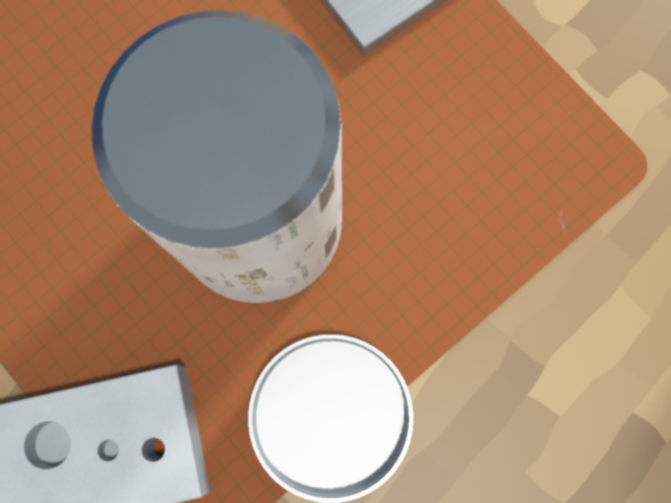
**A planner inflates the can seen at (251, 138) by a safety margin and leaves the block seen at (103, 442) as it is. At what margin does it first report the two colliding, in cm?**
3.1

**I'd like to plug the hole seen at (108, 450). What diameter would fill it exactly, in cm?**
0.8

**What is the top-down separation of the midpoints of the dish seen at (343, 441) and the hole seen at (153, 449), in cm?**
6.5

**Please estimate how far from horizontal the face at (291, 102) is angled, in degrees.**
0

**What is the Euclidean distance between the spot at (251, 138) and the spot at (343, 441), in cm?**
14.5

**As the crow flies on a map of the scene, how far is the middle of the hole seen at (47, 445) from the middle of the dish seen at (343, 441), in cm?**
10.3

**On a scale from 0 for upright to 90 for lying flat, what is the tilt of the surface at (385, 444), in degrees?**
90

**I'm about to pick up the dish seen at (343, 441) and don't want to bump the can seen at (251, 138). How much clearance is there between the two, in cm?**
1.9

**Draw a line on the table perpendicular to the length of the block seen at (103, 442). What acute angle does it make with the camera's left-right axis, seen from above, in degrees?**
80

